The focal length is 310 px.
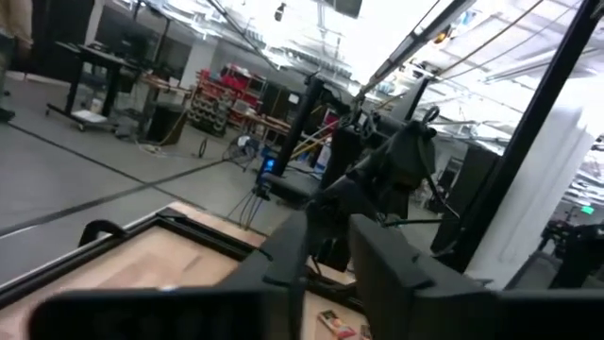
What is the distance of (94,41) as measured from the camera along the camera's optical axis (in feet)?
8.131

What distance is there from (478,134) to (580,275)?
3.634m

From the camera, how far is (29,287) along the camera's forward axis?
0.405 meters

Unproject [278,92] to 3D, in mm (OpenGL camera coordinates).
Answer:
(-319, 997, -3777)

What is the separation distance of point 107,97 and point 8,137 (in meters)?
0.852

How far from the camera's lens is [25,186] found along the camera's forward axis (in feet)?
5.878

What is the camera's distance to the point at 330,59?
411.1cm

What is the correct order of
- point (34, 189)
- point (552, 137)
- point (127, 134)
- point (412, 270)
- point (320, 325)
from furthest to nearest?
1. point (552, 137)
2. point (127, 134)
3. point (34, 189)
4. point (320, 325)
5. point (412, 270)

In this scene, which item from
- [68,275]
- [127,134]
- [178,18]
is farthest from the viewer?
[178,18]

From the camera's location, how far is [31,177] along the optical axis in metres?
1.900

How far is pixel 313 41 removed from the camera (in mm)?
4040

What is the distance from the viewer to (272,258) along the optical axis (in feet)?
0.236

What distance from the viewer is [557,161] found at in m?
3.209

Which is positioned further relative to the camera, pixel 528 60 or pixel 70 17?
pixel 528 60

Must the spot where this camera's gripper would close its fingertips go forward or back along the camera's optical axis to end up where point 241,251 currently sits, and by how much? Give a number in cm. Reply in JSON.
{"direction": "forward", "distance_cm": 55.2}

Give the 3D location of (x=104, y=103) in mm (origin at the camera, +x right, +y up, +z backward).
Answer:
(-1930, 668, -2915)

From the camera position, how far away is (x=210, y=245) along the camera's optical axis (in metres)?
0.651

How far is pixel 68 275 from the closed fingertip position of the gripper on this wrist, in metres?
0.513

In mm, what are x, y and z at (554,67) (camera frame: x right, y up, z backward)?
(446, 188, -540)

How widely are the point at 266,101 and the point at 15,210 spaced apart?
2.675 m

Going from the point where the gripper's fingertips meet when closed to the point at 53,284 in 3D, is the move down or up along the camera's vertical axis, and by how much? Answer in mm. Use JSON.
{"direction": "down", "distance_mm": 139}

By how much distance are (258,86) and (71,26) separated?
1969 millimetres

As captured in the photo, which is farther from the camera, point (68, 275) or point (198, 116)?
point (198, 116)

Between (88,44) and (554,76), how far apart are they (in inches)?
123.00

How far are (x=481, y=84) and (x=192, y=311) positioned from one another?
4.492 meters

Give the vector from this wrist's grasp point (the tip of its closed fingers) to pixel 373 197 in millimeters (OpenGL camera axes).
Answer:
(71, -11, -254)
